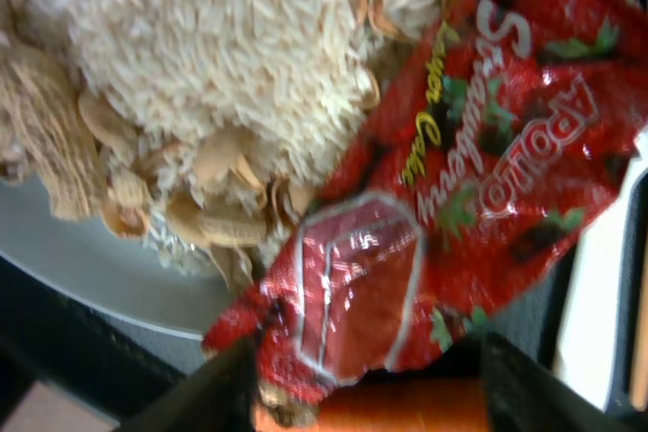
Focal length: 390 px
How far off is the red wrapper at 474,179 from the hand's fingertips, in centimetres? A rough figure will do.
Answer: about 5 cm
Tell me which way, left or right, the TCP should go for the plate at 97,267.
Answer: left
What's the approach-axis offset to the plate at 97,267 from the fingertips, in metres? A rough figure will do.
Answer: about 0.04 m
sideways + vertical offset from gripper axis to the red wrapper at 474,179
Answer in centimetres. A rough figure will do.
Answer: right by 2 cm and up by 4 cm
